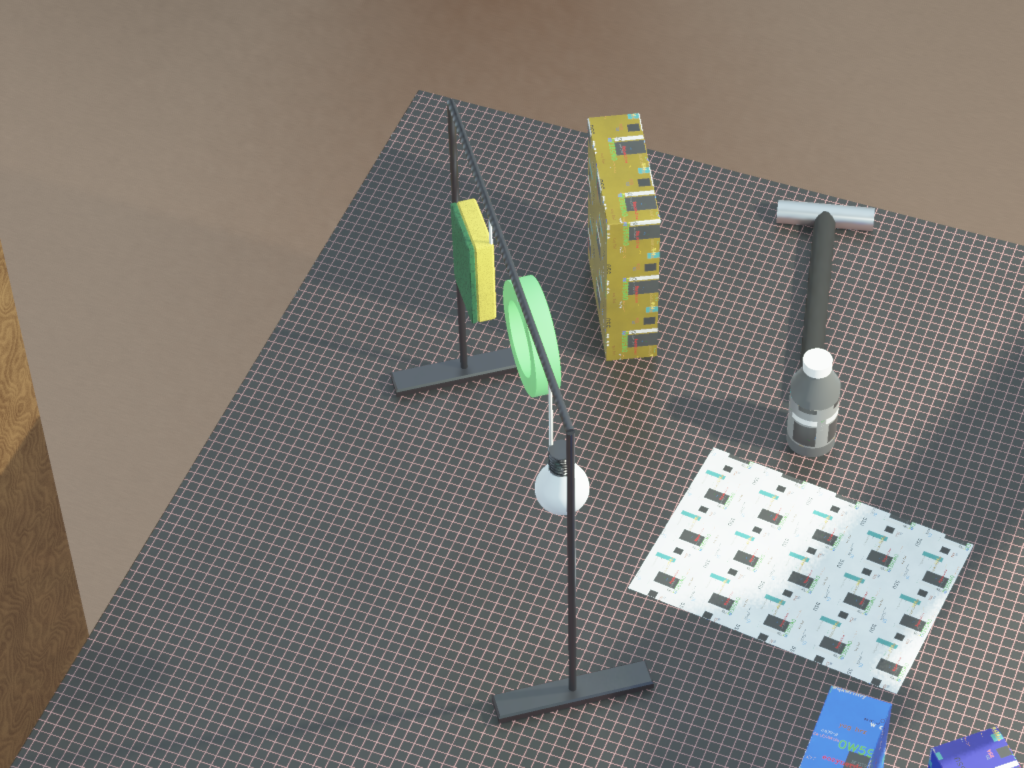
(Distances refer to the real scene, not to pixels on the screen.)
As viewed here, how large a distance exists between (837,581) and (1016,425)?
294 millimetres

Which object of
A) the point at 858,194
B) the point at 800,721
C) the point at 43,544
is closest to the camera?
the point at 800,721

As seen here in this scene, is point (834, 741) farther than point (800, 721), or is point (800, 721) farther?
point (800, 721)

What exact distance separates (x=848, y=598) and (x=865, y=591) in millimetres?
20

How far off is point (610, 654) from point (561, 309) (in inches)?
18.80

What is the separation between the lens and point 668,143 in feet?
14.554

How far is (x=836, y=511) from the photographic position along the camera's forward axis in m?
3.002

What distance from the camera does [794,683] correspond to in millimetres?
2859

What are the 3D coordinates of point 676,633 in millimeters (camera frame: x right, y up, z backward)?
(167, -254, -2903)

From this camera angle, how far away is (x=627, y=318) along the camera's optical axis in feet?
10.170

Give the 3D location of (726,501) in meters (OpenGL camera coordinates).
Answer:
(0.227, -0.124, -3.014)

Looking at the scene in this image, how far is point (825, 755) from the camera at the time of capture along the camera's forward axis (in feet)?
8.465

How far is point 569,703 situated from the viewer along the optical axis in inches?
111.74

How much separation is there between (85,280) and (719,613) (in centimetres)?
164.3

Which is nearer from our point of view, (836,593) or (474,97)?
(836,593)

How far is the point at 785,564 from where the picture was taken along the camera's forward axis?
2958mm

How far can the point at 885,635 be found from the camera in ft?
9.500
